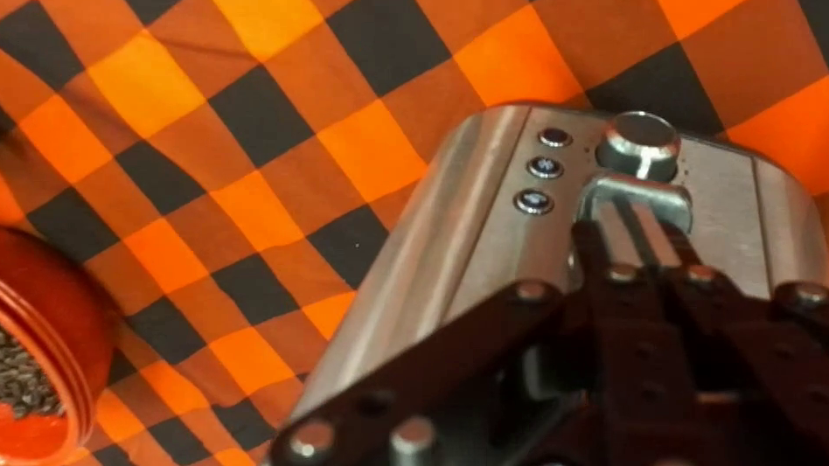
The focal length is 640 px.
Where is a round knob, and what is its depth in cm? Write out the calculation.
Position in the image: (638, 149)
Edges: (603, 133), (677, 155)
Apparent size = √((677 − 603)² + (155 − 133)²) = 77 px
Physical size ≈ 2.3 cm
Depth = focal length × physical size ÷ apparent size = 640 × 2.3 ÷ 77 = 19.1 cm
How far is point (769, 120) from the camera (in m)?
0.237
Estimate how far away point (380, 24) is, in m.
0.262
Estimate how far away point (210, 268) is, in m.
0.361
